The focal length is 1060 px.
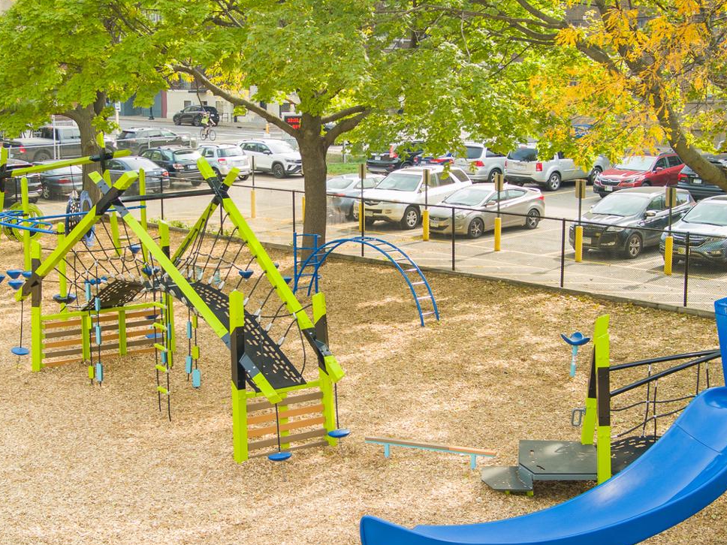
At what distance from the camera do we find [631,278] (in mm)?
22308

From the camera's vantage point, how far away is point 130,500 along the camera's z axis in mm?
10688

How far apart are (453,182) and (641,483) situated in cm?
2351

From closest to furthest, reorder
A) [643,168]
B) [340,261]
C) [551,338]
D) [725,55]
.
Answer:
[725,55]
[551,338]
[340,261]
[643,168]

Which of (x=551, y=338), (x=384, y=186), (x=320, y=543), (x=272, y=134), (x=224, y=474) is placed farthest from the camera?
(x=272, y=134)

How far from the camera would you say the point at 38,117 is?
75.0 ft

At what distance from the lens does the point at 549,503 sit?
1063 centimetres

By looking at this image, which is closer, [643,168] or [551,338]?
[551,338]

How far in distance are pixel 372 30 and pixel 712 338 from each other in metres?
7.28

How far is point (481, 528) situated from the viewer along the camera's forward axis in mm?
8349

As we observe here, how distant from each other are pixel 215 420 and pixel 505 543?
19.9 ft

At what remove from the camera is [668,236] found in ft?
74.0

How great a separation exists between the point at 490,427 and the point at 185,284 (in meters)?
4.07

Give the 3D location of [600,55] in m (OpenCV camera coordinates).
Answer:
(3.61, -3.33, 16.55)

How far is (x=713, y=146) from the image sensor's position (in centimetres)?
1655

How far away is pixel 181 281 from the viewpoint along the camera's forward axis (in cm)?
1292

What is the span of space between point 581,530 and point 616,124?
8.11 metres

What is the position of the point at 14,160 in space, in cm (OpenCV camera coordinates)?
(-1422, -458, 4250)

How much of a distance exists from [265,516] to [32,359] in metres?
6.42

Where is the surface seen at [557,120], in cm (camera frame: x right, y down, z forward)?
(325, -256, 1815)

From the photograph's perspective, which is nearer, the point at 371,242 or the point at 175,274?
the point at 175,274

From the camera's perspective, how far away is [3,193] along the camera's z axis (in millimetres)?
26423

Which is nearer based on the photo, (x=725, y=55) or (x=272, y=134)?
(x=725, y=55)
